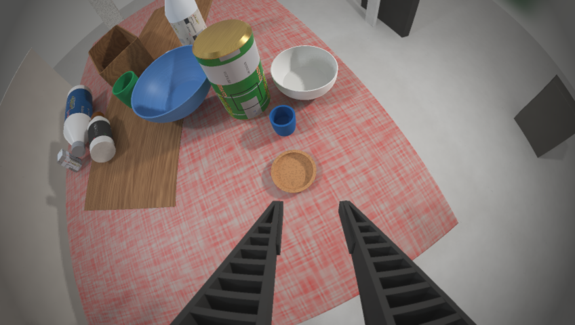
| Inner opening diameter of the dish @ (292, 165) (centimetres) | 4.5 |
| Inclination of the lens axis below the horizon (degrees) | 68 |
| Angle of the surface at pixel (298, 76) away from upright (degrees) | 90 |
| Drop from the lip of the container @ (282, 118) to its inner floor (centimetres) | 2.0 |
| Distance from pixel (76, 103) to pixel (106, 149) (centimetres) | 16.1 |
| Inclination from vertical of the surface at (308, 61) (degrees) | 37 |
